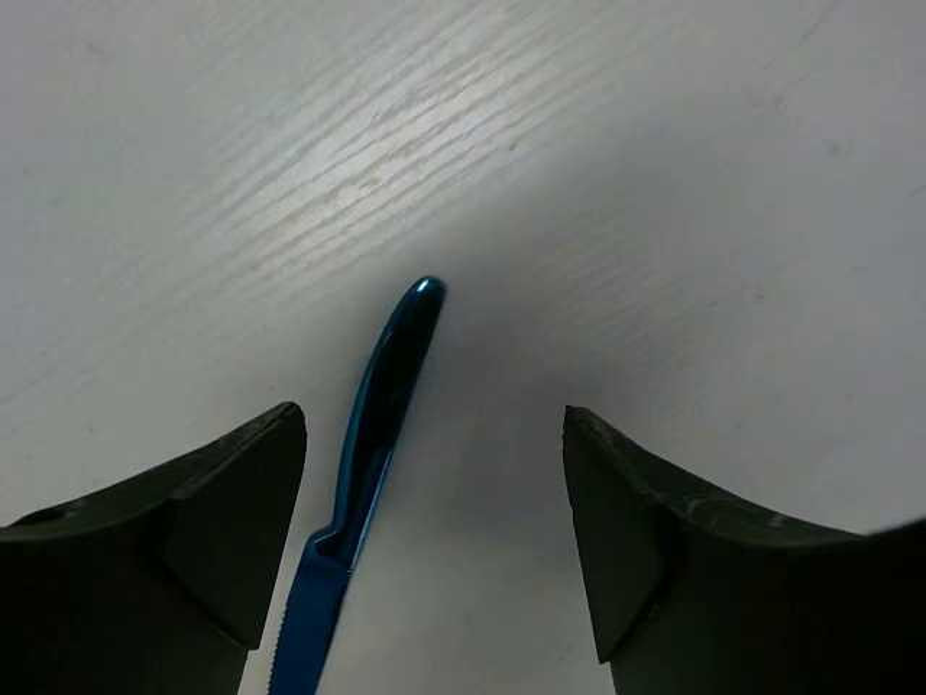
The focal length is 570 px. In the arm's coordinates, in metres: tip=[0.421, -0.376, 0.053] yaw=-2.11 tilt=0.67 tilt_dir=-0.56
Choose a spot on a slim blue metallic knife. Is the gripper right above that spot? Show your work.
Slim blue metallic knife: pixel (387, 387)
Spot straight below the gripper: (434, 377)
Offset right in the picture ≈ -0.016 m
Offset up in the picture ≈ -0.003 m
Picture right, in the arm's axes = (cos(yaw), sin(yaw)) = (cos(-2.11), sin(-2.11)) = (-0.513, -0.858)
Picture up, in the arm's axes = (-sin(yaw), cos(yaw)) = (0.858, -0.513)
Move = offset right * picture right + offset up * picture up = -0.016 * (-0.513, -0.858) + (-0.003) * (0.858, -0.513) = (0.006, 0.015) m
Target = tip + move = (0.421, -0.376) + (0.006, 0.015) = (0.427, -0.361) m
Length of the move = sqrt(0.006^2 + 0.015^2) = 0.016 m
Lined up (within 0.02 m)? 0.016 < 0.02, so yes
